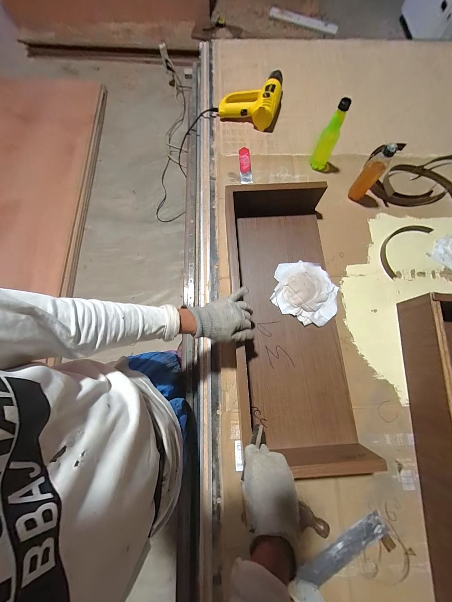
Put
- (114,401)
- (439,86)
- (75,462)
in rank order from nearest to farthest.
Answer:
(75,462)
(114,401)
(439,86)

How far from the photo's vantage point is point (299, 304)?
24.16 inches

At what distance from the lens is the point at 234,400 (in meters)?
0.583

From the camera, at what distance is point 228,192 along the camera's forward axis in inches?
24.36

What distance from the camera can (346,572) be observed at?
49.3 cm

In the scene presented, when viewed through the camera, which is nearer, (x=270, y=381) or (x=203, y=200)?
(x=270, y=381)

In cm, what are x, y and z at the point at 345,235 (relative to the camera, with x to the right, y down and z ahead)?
(38.0, -20.9, 70.5)

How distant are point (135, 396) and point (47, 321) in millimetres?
173

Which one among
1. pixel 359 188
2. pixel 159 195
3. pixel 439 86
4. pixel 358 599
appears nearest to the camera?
pixel 358 599

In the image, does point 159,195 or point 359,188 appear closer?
point 359,188

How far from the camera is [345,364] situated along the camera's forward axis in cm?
59.3

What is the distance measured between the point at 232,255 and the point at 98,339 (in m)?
0.357

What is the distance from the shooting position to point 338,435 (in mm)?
546

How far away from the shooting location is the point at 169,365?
69.6 cm

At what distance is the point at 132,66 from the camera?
1.738m

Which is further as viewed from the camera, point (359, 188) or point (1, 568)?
point (359, 188)

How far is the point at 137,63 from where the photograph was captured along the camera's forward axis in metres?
1.714

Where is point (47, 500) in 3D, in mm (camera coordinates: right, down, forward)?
(-141, 157, 175)

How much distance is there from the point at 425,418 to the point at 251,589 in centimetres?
56.6

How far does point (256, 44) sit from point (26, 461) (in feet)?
4.392

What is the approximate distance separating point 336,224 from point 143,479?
78.9 centimetres

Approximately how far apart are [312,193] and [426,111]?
0.773 metres

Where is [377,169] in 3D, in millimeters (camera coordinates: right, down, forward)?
(427, -371, 625)
